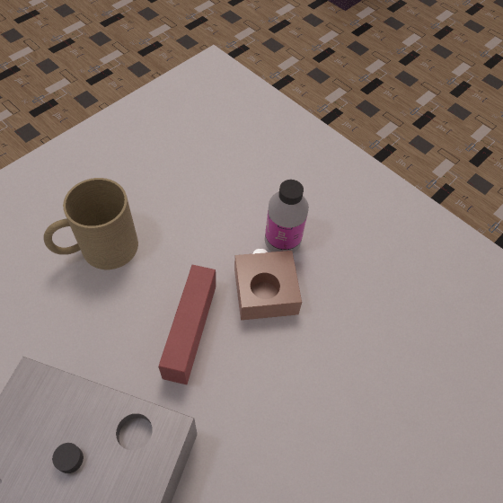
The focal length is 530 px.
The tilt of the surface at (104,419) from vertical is 90 deg.
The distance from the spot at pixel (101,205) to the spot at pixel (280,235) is 24.6 centimeters.
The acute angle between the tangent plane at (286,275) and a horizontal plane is 0 deg.
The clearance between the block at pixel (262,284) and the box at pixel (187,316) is 2.7 centimeters.
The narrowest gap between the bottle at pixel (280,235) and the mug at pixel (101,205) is 17.7 centimeters.
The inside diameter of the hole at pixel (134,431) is 3.6 centimeters.
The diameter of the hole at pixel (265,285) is 3.8 centimeters.
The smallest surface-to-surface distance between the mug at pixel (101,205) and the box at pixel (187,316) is 9.2 centimeters.
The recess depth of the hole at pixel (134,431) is 1.8 centimeters.
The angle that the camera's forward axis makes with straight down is 32 deg.
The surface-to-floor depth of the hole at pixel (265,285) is 2.6 centimeters.
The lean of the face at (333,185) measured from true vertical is 90 deg.
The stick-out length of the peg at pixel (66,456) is 1.5 centimeters.
